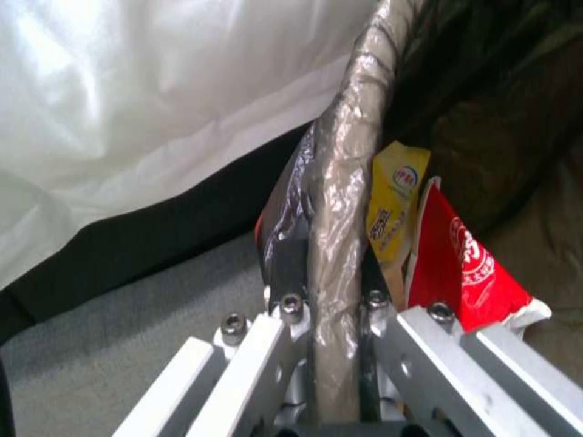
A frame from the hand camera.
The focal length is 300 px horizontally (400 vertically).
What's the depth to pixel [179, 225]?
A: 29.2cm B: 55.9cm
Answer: A
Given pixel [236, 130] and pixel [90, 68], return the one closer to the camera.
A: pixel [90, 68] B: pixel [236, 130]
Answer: A
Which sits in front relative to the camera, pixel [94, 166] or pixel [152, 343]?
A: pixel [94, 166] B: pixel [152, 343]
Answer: A
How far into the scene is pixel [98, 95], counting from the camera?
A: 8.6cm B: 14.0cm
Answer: B
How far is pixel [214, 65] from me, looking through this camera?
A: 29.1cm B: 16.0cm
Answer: B
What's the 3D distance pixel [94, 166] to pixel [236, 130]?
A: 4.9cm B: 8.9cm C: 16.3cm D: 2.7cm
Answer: B
